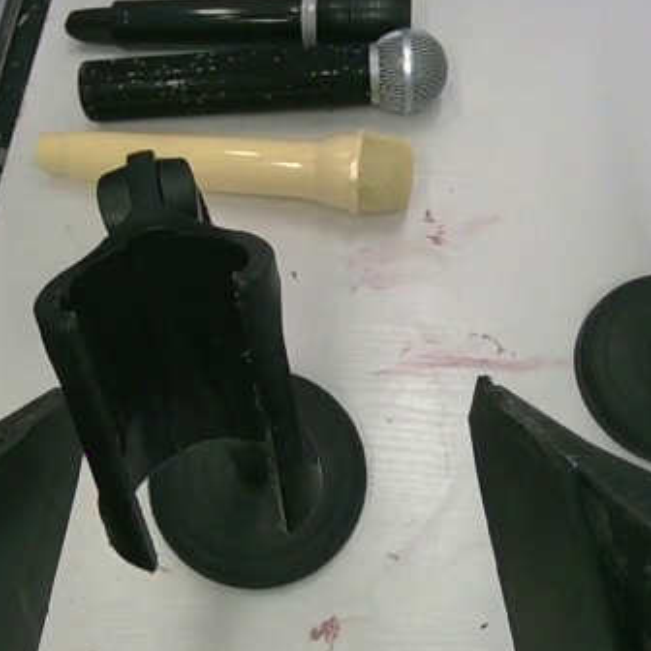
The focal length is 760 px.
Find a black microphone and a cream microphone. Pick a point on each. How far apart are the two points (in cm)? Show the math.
Black microphone: at (351, 12), depth ≈ 48.6 cm
Cream microphone: at (361, 171), depth ≈ 43.0 cm
Offset in the image plane ≈ 11.2 cm
Depth offset = 48.6 - 43.0 = 5.6 cm
Distance = √(offset in the image plane² + depth offset²) = √(11.2² + 5.6²) = 12.5 cm
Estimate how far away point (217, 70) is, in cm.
47.9
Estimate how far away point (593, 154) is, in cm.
47.7
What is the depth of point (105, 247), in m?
0.130
